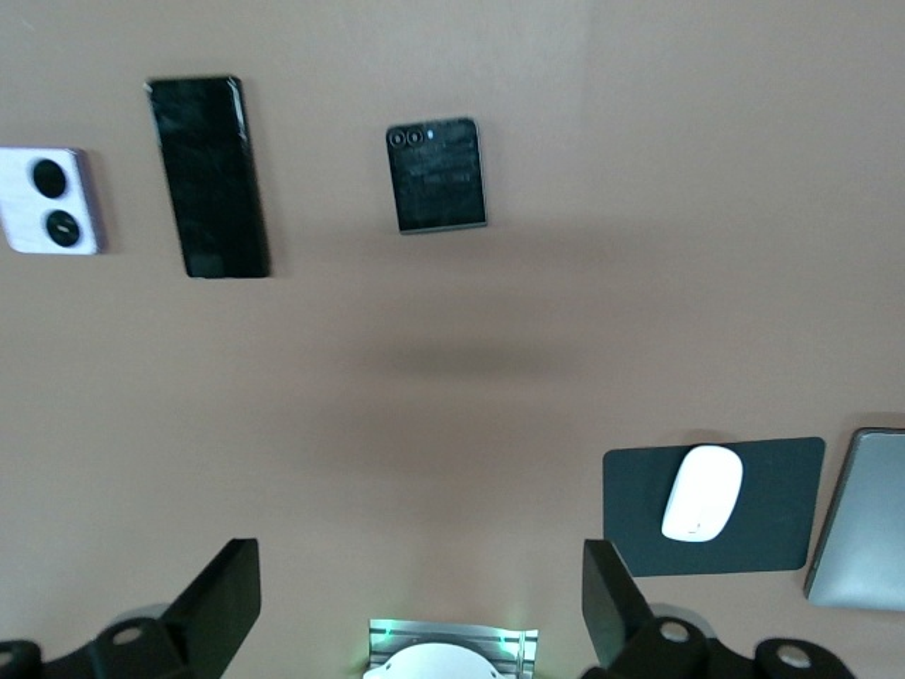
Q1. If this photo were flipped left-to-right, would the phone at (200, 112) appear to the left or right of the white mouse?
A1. right

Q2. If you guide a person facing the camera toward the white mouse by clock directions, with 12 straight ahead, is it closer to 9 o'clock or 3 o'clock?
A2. 9 o'clock

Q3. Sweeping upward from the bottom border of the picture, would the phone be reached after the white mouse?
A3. yes

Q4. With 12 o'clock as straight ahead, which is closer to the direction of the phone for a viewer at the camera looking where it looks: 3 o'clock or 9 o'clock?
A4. 9 o'clock

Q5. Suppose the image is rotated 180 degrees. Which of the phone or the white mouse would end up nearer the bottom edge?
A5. the phone

